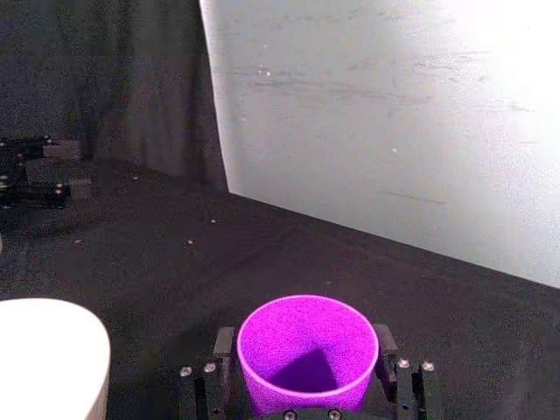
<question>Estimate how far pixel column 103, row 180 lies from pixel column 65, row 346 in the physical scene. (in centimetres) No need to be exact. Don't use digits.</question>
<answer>fifty-three centimetres</answer>
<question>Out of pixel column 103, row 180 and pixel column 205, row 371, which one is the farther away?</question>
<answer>pixel column 103, row 180</answer>
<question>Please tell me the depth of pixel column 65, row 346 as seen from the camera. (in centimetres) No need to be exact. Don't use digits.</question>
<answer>nineteen centimetres</answer>
